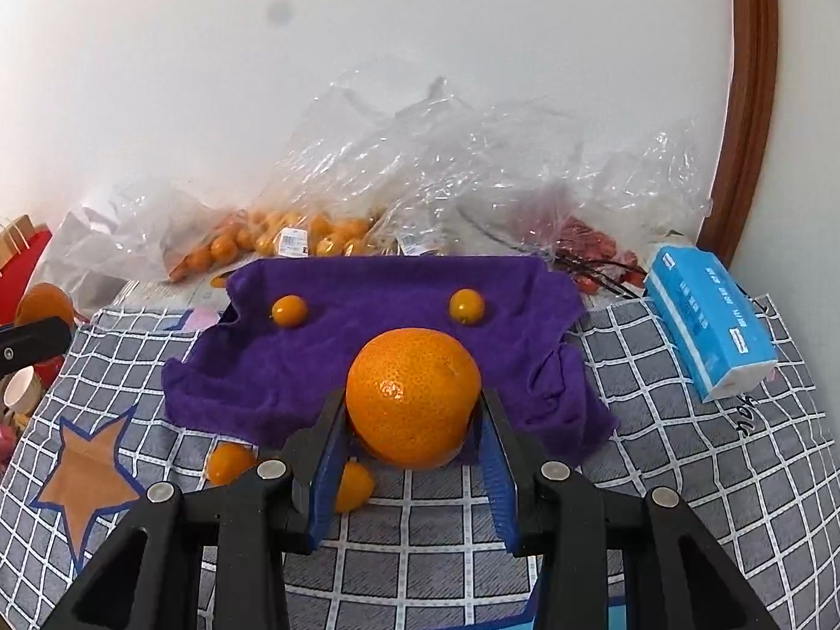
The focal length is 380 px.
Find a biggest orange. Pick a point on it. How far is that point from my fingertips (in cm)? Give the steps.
Where the fingertips would meet: pixel (416, 407), depth ≈ 12.9 cm
Biggest orange: pixel (414, 382), depth ≈ 10.0 cm
Forward = object depth − fingertip depth = 10.0 − 12.9 = -2.9 cm
Right of the fingertips ≈ -0.1 cm
Down from the fingertips ≈ -1.5 cm
Straight-line distance = √(forward² + right² + down²) = √((-2.9)² + (-0.1)² + (-1.5)²) = 3.3 cm
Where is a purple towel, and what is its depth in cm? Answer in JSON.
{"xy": [251, 379], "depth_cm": 32.3}
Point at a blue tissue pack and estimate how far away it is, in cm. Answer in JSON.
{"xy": [728, 352], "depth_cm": 23.0}
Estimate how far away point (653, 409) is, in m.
0.259
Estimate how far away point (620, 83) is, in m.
0.382
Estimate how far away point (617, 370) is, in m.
0.304
